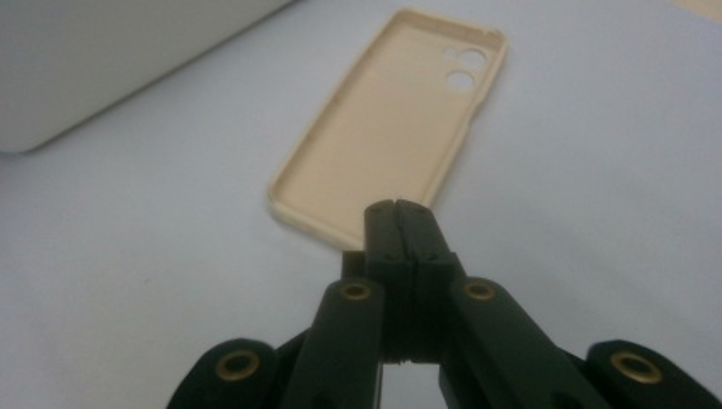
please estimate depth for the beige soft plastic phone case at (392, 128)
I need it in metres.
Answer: 0.213 meters.
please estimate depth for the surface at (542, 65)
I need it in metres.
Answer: 0.226 meters.
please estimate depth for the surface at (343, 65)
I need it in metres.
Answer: 0.239 meters.
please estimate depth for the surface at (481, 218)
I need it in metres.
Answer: 0.185 meters.
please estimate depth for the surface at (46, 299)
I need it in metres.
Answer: 0.184 meters.
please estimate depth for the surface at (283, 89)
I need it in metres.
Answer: 0.234 meters.
